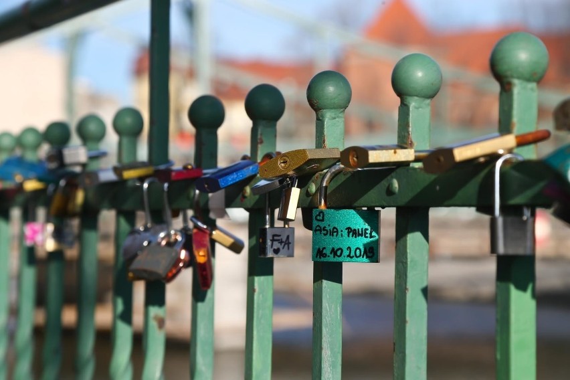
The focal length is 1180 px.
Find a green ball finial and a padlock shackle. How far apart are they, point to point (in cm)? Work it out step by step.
Green ball finial: pixel (519, 58), depth: about 76.6 cm
Padlock shackle: pixel (498, 178), depth: about 75.8 cm
Gap in the image plane: about 7.9 cm
Depth gap = 76.6 - 75.8 = 0.8 cm
Distance = sqrt(gap in the image plane^2 + depth gap^2) = sqrt(7.9^2 + 0.8^2) = 7.9 cm
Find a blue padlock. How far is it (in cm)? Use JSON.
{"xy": [227, 176], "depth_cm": 95.0}
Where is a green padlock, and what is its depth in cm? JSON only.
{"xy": [343, 229], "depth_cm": 84.6}
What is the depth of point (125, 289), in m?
1.208
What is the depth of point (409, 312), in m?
0.839
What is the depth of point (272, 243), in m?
0.910
